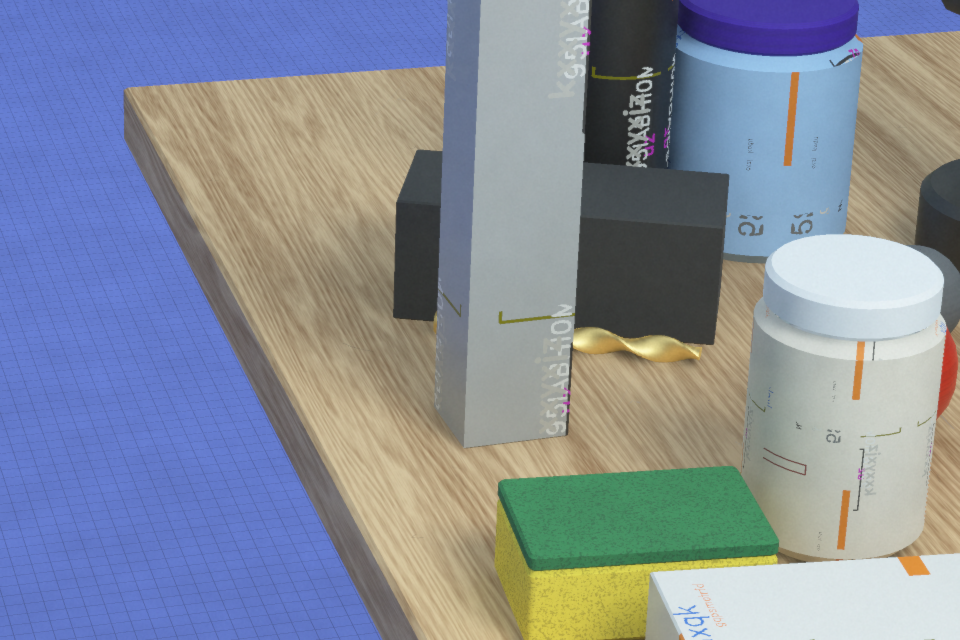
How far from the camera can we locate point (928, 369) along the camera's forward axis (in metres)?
1.005

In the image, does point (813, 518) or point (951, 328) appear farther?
point (951, 328)

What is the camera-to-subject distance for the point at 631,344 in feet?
3.851

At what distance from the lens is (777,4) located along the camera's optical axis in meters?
1.248

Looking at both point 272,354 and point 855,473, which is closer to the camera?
point 855,473

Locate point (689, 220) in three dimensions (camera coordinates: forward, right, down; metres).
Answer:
(1.176, 0.085, -0.040)

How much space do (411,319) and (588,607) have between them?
10.38 inches

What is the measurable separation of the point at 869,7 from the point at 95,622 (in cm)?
179.9

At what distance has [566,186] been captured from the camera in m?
1.069

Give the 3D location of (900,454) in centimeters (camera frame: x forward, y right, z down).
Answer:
(101.1, 14.6, 4.7)

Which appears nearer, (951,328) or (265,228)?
(951,328)

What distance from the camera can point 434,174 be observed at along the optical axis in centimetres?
121.1

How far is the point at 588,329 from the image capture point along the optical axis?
118.1 centimetres

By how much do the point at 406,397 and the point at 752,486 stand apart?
6.58 inches

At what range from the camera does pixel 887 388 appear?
997mm

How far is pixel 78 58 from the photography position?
349.5 cm

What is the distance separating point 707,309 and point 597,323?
0.150 feet
